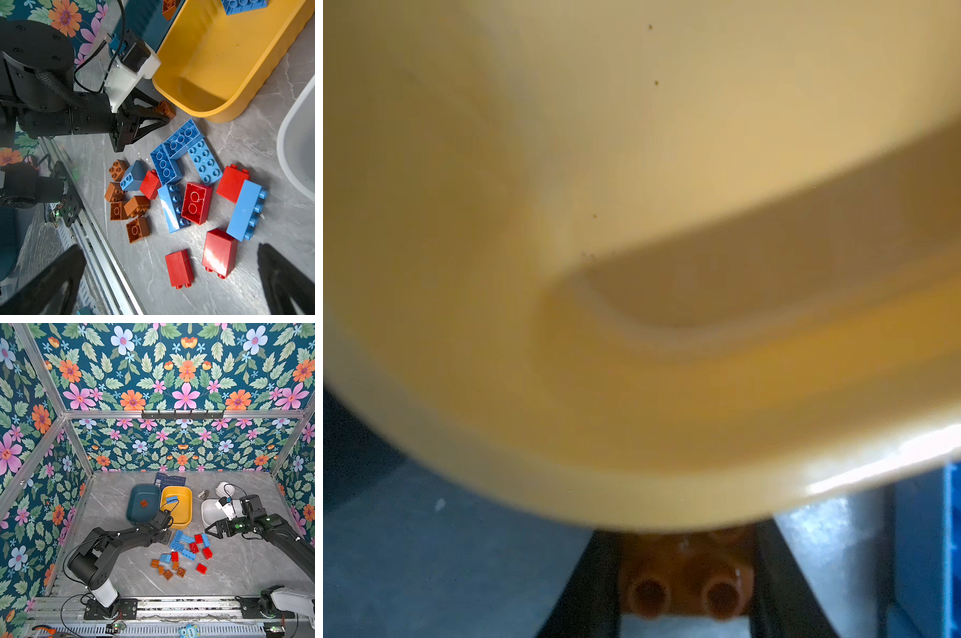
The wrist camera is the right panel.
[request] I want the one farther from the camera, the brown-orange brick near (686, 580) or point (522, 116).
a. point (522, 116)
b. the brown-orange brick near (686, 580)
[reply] a
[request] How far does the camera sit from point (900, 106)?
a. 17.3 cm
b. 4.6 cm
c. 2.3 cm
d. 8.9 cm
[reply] d
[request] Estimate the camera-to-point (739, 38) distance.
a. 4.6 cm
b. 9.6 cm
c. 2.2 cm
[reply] b
